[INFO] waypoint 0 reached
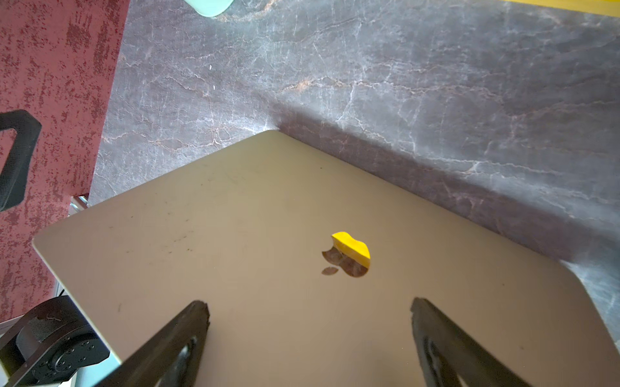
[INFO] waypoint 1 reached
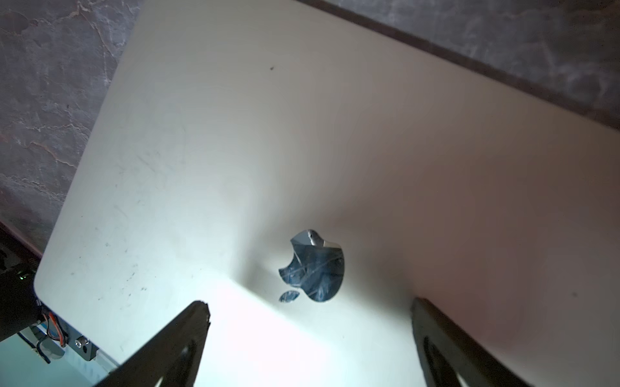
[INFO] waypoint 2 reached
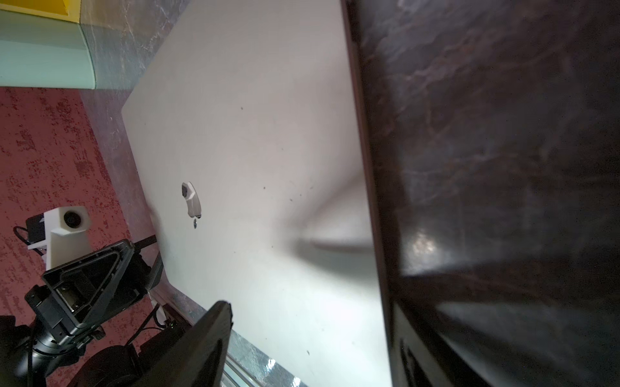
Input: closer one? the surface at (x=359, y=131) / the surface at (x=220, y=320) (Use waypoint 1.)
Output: The surface at (x=359, y=131)
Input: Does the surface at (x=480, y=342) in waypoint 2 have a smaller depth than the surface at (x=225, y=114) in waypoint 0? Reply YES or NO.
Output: YES
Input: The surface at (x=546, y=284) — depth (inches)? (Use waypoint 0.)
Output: Approx. 6.1 inches
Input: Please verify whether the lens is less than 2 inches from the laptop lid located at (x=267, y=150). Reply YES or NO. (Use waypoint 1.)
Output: NO
